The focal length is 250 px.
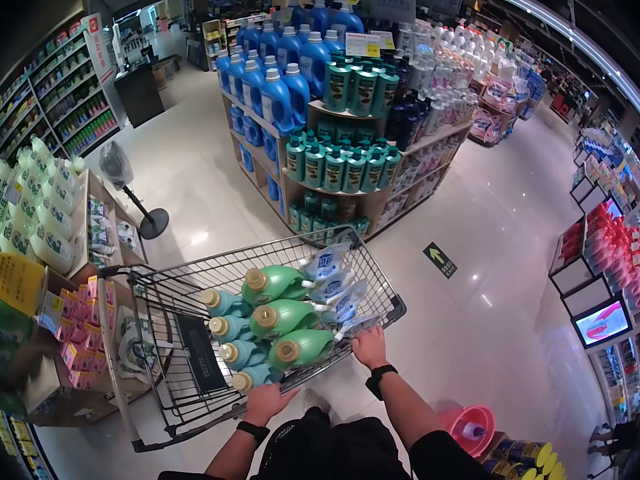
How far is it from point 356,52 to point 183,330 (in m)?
1.168

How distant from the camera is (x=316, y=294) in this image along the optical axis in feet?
2.701

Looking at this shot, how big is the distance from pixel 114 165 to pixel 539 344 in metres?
3.403

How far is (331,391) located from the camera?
50.66 inches

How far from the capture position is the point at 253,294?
731mm

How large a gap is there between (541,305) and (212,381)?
256.0cm

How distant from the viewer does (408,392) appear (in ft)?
1.298

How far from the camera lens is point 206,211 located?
6.032ft

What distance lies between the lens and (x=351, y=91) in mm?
872

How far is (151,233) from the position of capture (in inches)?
64.95

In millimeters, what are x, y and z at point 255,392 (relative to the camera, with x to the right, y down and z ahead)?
(-152, 353, 478)

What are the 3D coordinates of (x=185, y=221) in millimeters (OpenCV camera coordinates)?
(-1114, -161, 1813)

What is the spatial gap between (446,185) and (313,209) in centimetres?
142.3

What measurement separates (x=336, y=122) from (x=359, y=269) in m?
0.648

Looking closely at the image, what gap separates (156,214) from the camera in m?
1.697

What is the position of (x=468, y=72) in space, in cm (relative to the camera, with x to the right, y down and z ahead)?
(100.3, -115.9, 115.5)

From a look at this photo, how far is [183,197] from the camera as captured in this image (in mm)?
1981
